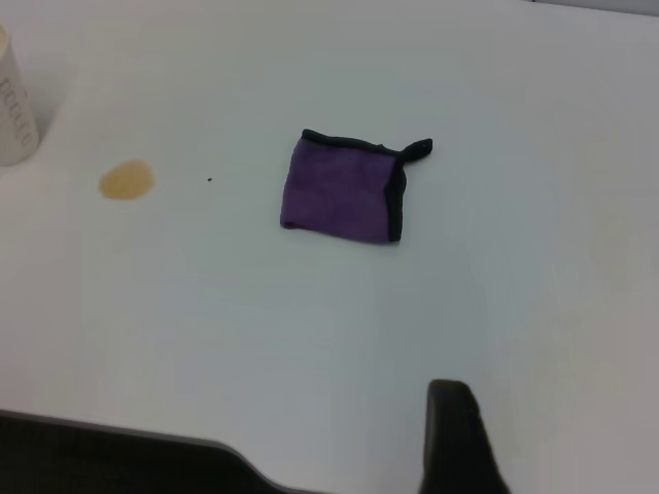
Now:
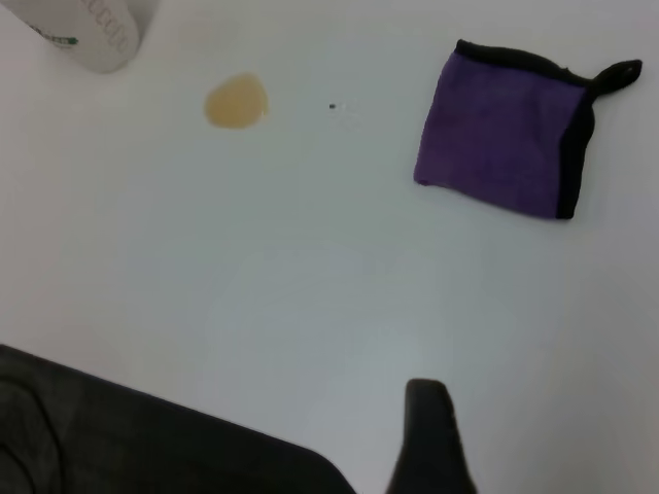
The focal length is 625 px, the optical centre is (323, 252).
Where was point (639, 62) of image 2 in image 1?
[430, 140]
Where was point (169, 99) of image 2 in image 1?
[67, 181]
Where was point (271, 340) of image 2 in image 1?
[169, 357]
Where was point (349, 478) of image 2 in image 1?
[248, 459]
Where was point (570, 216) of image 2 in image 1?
[399, 239]
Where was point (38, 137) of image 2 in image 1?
out of view
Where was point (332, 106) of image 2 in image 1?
[209, 179]
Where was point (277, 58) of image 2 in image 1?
[161, 148]
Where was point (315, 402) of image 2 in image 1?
[213, 402]
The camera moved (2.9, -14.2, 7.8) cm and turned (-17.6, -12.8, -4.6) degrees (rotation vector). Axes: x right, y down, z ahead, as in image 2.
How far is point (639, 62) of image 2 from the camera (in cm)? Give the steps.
In image 1: (430, 140)
Lens distortion: small
Without the rotation = (430, 140) rotated by (17.6, 12.8, 4.6) degrees = (625, -77)
Parallax in y = -77 - 62 = -139 px
Pixels from centre = -77 - 252 = -329 px
Depth = (focal length * move down - pixels from centre * move ahead) / parallax = (625 * (-14.2) - (-329) * 7.8) / (-139) = (-8875 - (-2566.2)) / (-139) = -6308.8 / (-139) = 45.4 cm
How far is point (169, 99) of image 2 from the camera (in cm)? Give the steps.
In image 1: (67, 181)
Lens distortion: small
Without the rotation = (67, 181) rotated by (17.6, 12.8, 4.6) degrees = (219, -32)
Parallax in y = -32 - 99 = -131 px
Pixels from centre = -32 - 252 = -284 px
Depth = (focal length * move down - pixels from centre * move ahead) / parallax = (625 * (-14.2) - (-284) * 7.8) / (-131) = (-8875 - (-2215.2)) / (-131) = -6659.8 / (-131) = 50.8 cm
